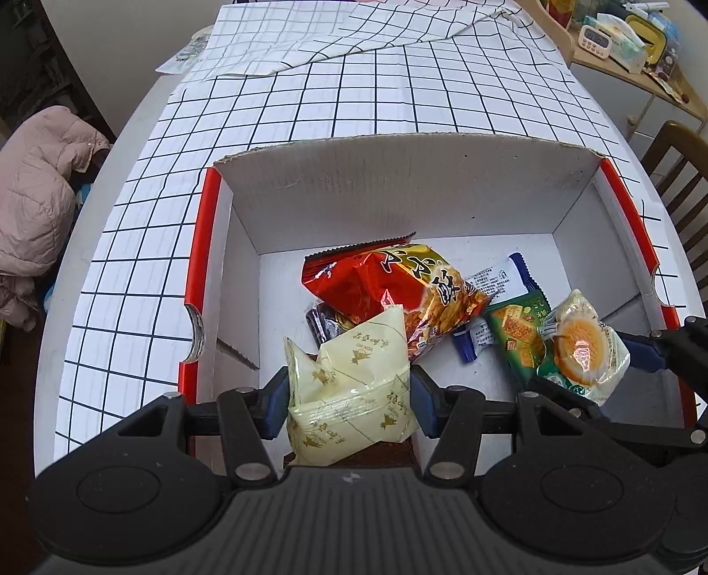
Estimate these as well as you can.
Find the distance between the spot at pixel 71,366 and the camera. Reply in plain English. It's about 24.0 centimeters away.
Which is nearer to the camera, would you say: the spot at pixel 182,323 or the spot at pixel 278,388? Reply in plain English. It's the spot at pixel 278,388.
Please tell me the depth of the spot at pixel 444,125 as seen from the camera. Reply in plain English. I'd say 34.1 centimeters.
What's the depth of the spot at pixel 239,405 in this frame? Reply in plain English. The depth is 8.9 centimeters.
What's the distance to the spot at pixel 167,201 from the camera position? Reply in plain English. 31.2 centimeters or so.
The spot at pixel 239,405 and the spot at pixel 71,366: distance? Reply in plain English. About 29.4 centimeters.
